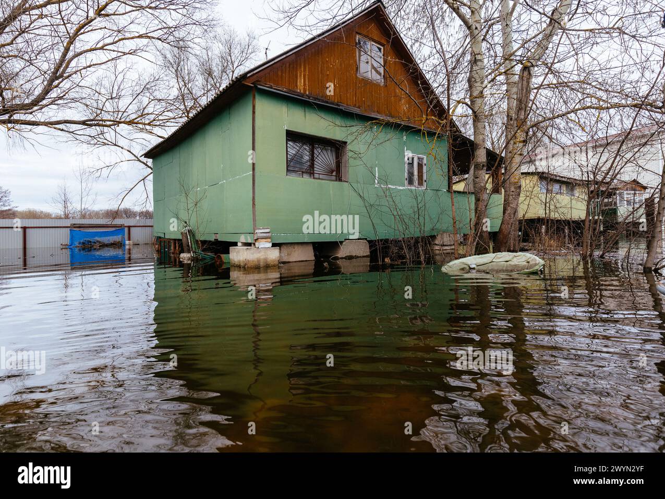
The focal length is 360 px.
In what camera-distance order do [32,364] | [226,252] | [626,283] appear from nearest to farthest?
[32,364]
[626,283]
[226,252]

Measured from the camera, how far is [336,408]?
2090 millimetres

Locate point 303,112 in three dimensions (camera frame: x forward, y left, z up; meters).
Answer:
(10.71, 0.88, 4.12)

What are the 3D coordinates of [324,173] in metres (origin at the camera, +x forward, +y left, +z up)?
(11.64, 0.26, 2.48)

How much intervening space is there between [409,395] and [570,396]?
964mm

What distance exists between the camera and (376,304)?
503 centimetres

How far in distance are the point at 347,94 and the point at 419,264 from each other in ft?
19.7

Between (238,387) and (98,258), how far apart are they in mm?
16031

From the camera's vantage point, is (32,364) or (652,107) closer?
(32,364)

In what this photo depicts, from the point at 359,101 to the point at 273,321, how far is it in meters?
9.98

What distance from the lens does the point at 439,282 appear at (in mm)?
6988

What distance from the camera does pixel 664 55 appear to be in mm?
5990

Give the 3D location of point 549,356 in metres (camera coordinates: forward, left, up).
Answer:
(2.85, -1.73, -0.85)

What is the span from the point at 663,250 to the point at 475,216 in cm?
460

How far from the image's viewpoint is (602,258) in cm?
1100

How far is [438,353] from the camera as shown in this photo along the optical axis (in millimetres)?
2948

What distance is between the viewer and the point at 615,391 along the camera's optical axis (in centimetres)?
222

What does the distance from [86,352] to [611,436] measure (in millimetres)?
3850

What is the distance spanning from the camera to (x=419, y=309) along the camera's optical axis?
464 cm

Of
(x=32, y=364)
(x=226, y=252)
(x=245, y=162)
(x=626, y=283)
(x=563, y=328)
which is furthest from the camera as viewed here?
(x=226, y=252)

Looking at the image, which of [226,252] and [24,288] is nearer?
[24,288]

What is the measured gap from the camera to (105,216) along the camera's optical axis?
40.7 m

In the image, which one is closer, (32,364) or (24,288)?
(32,364)
